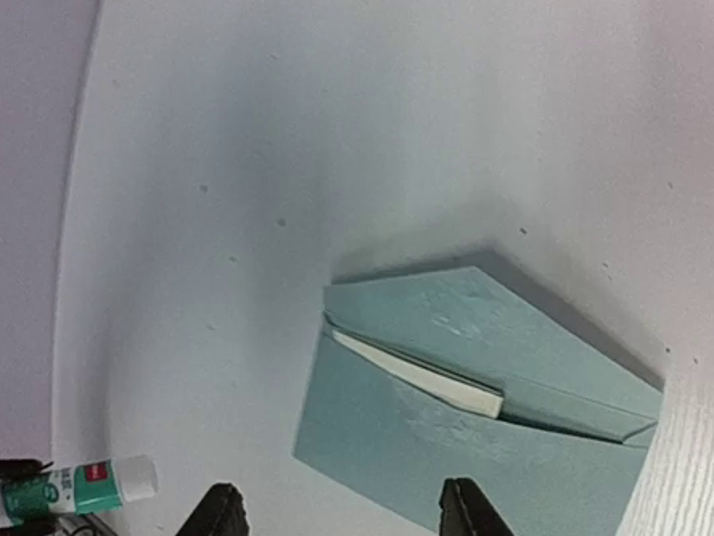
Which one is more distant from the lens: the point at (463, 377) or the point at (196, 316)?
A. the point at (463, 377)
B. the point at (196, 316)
B.

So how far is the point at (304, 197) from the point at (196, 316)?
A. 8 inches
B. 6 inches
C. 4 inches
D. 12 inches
B.

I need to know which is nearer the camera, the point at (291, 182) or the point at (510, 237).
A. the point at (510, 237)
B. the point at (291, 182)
A.

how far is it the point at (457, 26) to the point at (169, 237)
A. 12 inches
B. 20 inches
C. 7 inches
A.

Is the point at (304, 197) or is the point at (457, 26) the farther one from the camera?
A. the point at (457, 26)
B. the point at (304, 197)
B.

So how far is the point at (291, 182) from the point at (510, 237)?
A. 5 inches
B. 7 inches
B.

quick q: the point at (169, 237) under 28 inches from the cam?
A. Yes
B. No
A.

